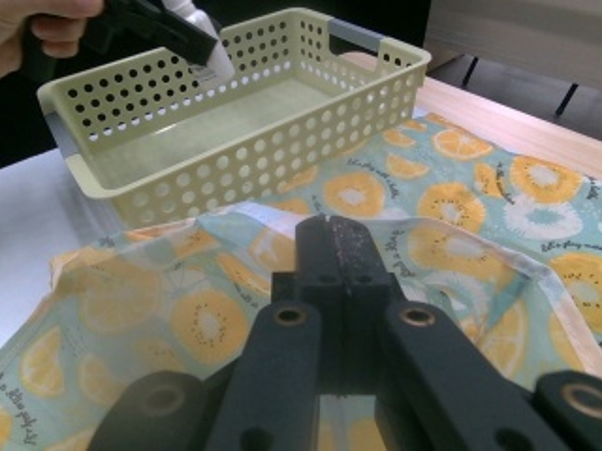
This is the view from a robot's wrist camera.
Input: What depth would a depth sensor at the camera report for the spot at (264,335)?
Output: 7 centimeters.
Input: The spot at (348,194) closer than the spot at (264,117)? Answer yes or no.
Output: Yes.
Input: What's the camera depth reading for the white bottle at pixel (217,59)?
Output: 31 centimeters.
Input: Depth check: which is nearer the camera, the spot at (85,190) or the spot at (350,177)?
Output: The spot at (85,190).
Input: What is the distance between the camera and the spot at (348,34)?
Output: 41 centimeters.
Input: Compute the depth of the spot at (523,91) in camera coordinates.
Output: 178 centimeters.
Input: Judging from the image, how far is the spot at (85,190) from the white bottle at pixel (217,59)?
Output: 14 centimeters.
